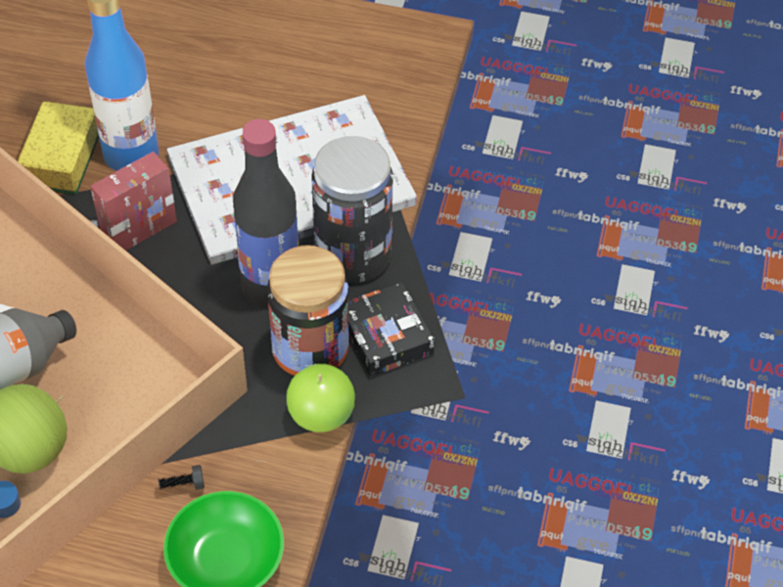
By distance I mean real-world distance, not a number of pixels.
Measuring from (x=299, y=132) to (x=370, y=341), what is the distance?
0.293m

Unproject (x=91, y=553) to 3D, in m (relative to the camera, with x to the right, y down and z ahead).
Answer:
(-0.269, 0.233, 1.358)

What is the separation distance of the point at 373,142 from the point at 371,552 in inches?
31.27

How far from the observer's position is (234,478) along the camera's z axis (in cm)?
140.5

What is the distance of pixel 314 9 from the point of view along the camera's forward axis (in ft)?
5.817

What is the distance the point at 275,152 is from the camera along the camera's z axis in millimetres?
1365

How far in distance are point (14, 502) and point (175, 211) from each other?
374mm

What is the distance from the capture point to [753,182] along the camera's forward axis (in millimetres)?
2478

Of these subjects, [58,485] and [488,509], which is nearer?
[58,485]

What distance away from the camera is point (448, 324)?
2300mm

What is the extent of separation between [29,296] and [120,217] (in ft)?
0.398

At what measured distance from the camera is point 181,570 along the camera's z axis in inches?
52.50

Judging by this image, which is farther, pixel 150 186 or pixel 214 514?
pixel 150 186

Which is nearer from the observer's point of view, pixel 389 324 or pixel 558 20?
pixel 389 324

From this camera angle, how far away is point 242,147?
1625 millimetres

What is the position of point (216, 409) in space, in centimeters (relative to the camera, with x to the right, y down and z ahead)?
(-16.6, 11.0, 143.4)

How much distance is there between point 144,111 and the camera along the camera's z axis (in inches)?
61.47
